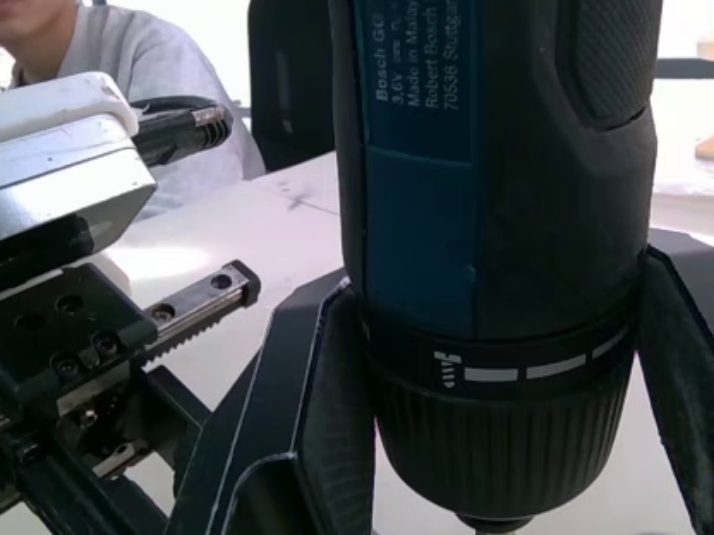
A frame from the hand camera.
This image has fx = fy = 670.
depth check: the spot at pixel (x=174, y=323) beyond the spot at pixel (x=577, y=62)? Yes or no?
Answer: Yes
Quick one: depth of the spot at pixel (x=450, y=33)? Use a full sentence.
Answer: The spot at pixel (x=450, y=33) has a depth from the camera of 61 millimeters.
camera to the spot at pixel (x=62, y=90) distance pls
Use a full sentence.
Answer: The spot at pixel (x=62, y=90) has a depth from the camera of 133 millimeters.
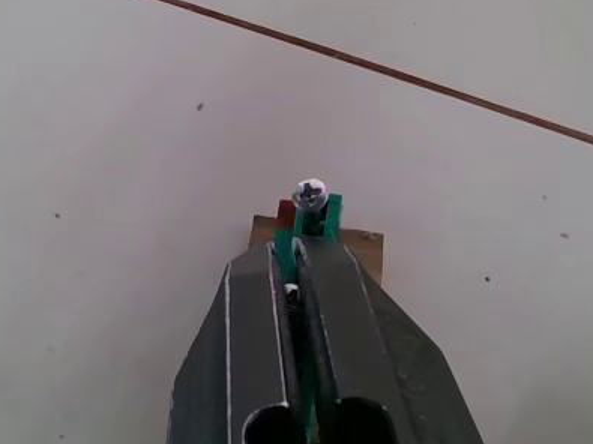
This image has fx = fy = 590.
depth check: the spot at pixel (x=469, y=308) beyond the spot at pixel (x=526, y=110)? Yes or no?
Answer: No
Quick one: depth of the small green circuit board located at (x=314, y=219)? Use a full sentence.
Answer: The small green circuit board located at (x=314, y=219) has a depth from the camera of 102 millimeters.
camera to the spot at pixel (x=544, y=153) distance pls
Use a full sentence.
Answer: The spot at pixel (x=544, y=153) has a depth from the camera of 141 millimeters.
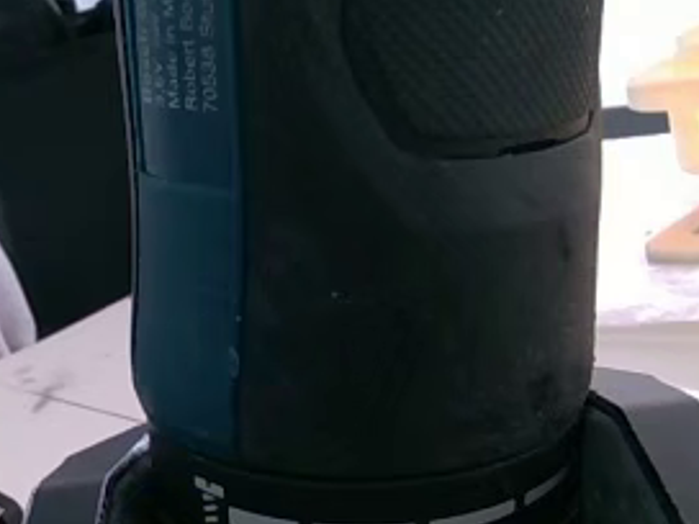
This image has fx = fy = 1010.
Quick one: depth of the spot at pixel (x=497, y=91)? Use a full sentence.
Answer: The spot at pixel (x=497, y=91) has a depth from the camera of 69 millimeters.
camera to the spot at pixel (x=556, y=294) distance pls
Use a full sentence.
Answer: The spot at pixel (x=556, y=294) has a depth from the camera of 75 millimeters.
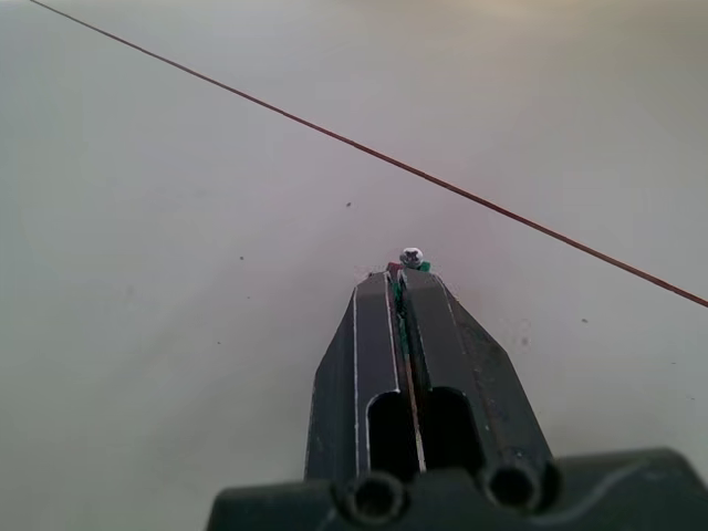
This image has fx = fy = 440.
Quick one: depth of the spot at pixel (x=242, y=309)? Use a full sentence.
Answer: The spot at pixel (x=242, y=309) has a depth from the camera of 123 millimeters.
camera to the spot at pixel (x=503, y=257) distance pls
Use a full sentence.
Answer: The spot at pixel (x=503, y=257) has a depth from the camera of 136 millimeters.
